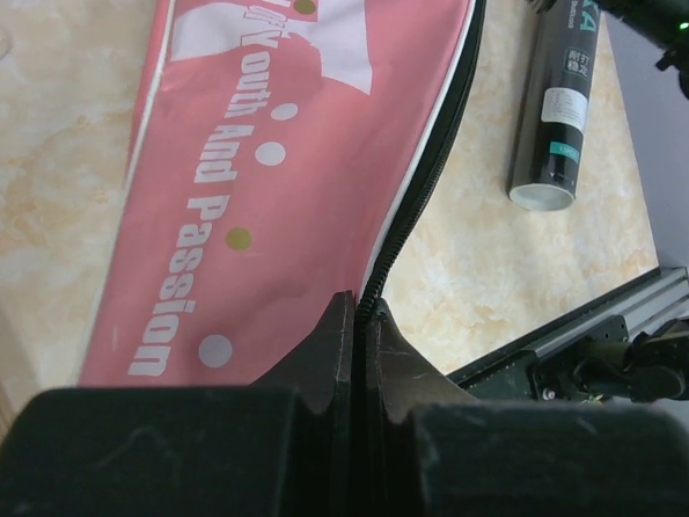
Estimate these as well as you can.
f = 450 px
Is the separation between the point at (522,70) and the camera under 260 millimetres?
No
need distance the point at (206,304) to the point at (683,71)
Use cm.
39 centimetres
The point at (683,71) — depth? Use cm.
34 centimetres
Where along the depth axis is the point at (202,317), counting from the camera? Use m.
0.17 metres
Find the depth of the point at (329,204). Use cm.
18 centimetres
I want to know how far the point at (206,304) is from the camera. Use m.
0.17 metres
